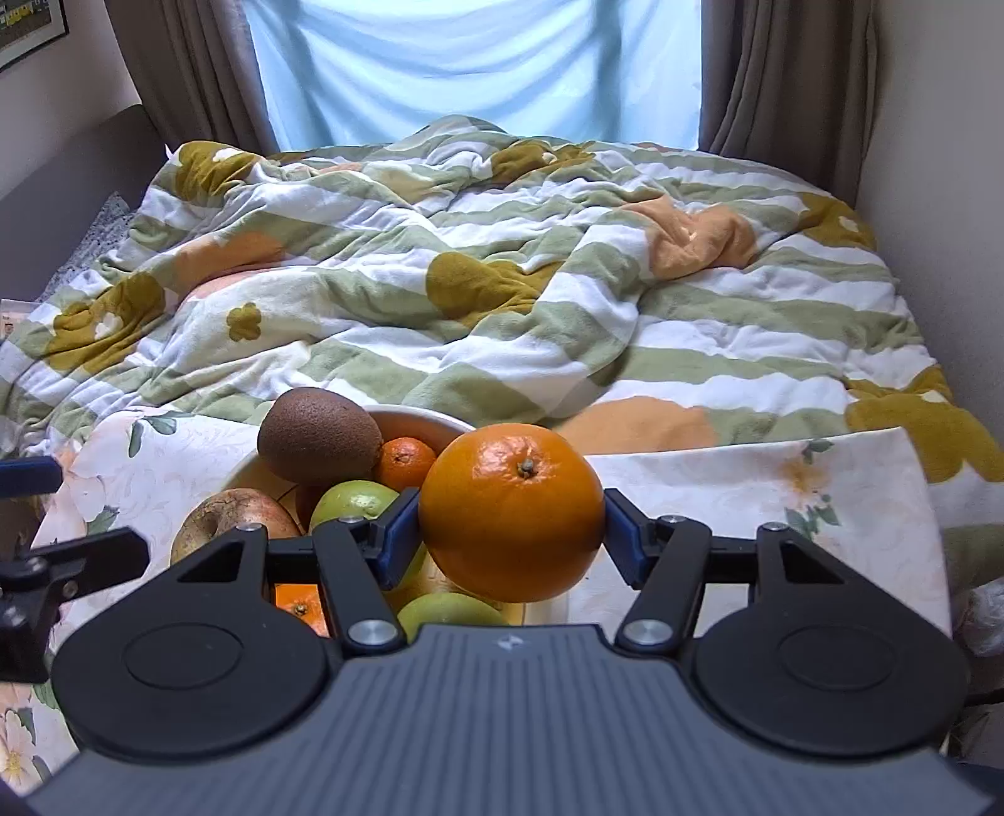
[request] Is the large orange at 510,505 positioned nearer to the camera than the bowl at 433,429, or farther away from it? Answer with closer or farther.
[reply] closer
[request] Is the large orange at 510,505 narrow enough to fit in a gripper that opens to 30 millimeters?
[reply] no
[request] If you use the large orange at 510,505 as a reference, is the kiwi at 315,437 on the left or the right in the photo?
[reply] left
[request] To move the kiwi at 315,437 onto the spot where the bowl at 433,429 is, which way and how far in camera left/right, up/down and forward/back?
[reply] 52 millimeters right, 2 millimeters up, 31 millimeters forward
